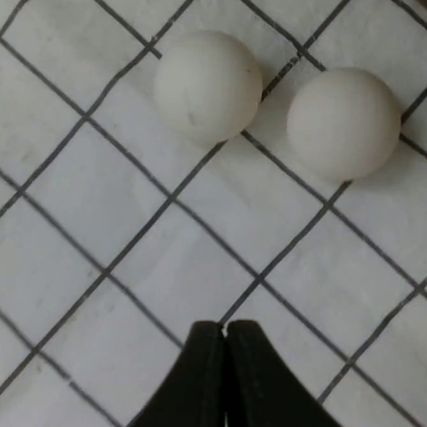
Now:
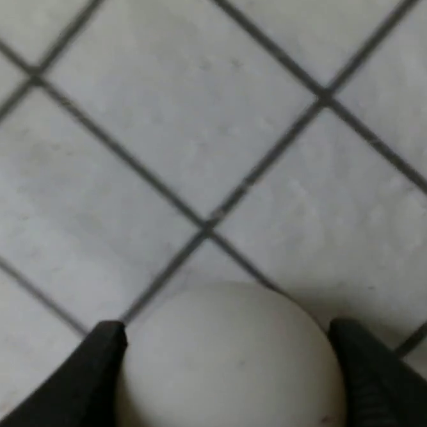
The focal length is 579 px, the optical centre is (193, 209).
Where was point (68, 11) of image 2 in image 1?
out of view
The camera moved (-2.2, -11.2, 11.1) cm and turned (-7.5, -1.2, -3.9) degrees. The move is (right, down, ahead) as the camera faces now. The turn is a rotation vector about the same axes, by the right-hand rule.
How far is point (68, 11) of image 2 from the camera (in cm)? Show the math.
Same point in image 1: out of view, so can't triangulate
Estimated depth ≈ 13.8 cm
